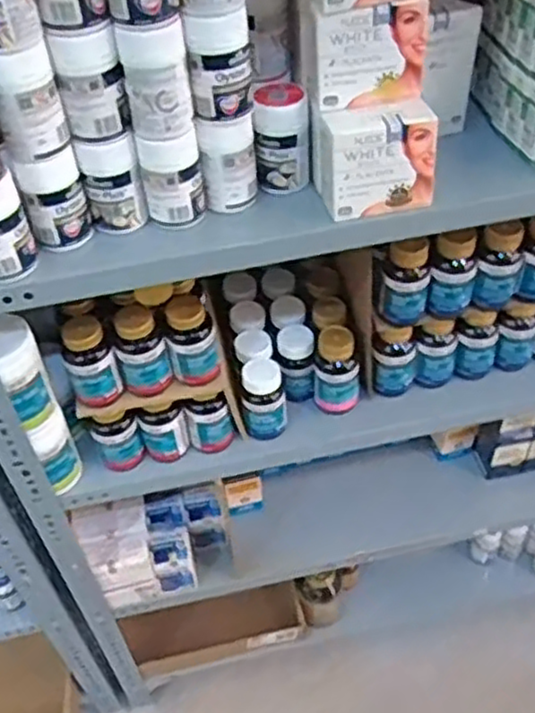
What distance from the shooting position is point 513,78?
26.76 inches

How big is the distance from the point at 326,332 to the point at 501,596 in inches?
32.90

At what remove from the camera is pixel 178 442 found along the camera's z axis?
2.788 ft

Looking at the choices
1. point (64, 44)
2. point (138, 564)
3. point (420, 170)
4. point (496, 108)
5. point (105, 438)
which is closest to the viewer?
point (64, 44)

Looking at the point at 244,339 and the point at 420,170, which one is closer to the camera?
the point at 420,170

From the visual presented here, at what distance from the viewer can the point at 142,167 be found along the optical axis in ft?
1.993

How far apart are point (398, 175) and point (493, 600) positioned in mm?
1058

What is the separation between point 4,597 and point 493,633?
90.1cm

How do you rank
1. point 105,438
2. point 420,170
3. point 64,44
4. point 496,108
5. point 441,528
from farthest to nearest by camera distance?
point 441,528, point 105,438, point 496,108, point 420,170, point 64,44

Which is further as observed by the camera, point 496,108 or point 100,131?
point 496,108

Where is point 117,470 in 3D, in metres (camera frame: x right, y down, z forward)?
(-0.179, 0.136, 0.866)

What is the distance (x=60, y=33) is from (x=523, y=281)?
0.562 m

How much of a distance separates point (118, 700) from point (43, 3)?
3.979 feet

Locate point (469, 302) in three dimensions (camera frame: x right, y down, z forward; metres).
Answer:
(0.237, -0.064, 0.842)

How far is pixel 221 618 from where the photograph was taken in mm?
1292

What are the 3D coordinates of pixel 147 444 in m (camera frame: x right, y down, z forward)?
(-0.140, 0.102, 0.841)

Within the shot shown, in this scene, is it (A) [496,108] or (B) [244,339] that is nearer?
(A) [496,108]

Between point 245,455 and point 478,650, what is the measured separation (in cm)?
79.7

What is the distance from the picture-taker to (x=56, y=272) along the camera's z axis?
0.631 meters

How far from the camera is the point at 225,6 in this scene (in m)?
0.522

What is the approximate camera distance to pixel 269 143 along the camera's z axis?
2.093ft

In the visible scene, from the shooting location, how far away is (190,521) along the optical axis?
1086mm

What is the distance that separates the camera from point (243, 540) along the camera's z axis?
116.0cm
